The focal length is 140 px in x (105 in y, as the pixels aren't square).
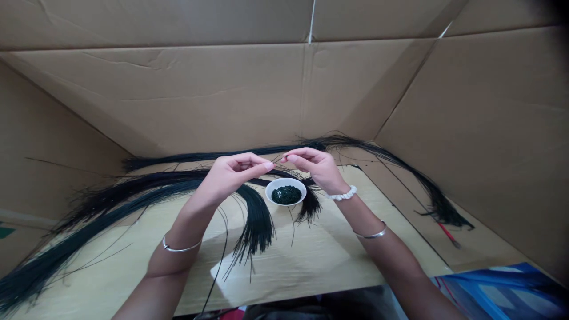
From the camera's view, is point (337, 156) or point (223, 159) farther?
point (337, 156)

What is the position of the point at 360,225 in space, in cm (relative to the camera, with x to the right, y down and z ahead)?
(13.8, 15.3, 24.7)

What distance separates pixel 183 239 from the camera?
21.3 cm

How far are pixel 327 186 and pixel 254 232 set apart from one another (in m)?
0.26

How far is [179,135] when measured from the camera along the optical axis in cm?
54.6

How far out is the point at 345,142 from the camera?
65.3 centimetres

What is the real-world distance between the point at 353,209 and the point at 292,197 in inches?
7.90

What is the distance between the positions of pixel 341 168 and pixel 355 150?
0.16 m

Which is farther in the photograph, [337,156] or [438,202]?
[337,156]

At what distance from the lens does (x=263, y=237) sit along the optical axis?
340 millimetres

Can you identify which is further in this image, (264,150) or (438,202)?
(264,150)

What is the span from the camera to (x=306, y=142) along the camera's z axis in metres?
0.63

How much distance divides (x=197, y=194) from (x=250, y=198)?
0.876 ft

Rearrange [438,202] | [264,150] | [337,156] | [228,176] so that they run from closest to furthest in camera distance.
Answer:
[228,176]
[438,202]
[337,156]
[264,150]

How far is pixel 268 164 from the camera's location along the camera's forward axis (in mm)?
207

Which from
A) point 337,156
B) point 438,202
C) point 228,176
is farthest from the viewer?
point 337,156

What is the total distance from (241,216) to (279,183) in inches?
6.39

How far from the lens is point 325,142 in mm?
616

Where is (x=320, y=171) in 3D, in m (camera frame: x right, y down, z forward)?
(0.062, 0.023, 0.231)

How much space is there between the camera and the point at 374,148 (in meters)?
0.63

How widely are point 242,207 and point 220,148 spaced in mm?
370

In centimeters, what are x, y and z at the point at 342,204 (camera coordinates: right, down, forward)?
(10.8, 10.6, 25.6)

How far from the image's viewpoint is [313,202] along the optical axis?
414mm
